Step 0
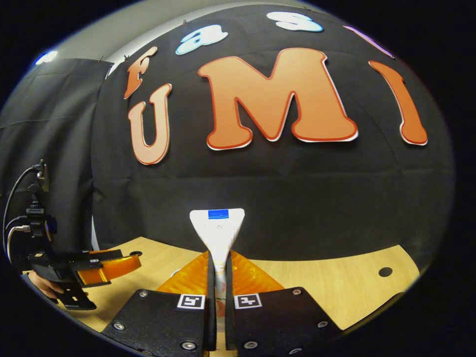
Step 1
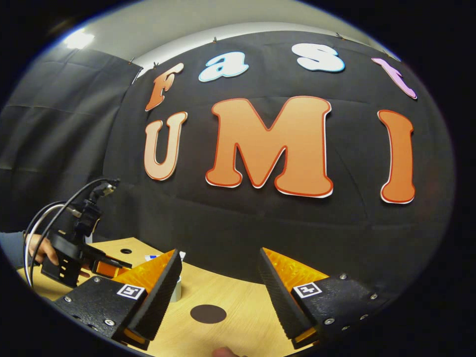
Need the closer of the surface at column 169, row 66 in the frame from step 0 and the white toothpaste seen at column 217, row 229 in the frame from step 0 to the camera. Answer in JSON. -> {"result": "white toothpaste seen at column 217, row 229 in the frame from step 0"}
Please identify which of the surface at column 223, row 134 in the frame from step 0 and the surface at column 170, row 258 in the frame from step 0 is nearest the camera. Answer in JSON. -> {"result": "surface at column 223, row 134 in the frame from step 0"}
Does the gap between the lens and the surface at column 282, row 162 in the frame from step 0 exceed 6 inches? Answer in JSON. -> {"result": true}
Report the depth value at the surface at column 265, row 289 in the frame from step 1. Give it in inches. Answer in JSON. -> {"result_in": 15.9}
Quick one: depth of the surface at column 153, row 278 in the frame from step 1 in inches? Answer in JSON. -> {"result_in": 3.1}
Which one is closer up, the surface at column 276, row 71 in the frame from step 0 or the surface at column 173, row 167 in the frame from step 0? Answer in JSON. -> {"result": "surface at column 276, row 71 in the frame from step 0"}
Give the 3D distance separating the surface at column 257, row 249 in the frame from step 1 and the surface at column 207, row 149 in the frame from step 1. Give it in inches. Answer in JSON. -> {"result_in": 14.9}
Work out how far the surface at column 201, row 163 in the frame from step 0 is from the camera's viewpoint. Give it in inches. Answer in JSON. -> {"result_in": 16.8}
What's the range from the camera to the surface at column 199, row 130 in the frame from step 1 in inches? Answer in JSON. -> {"result_in": 20.1}
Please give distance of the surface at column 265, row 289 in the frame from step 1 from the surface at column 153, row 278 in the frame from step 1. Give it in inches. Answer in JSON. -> {"result_in": 19.7}
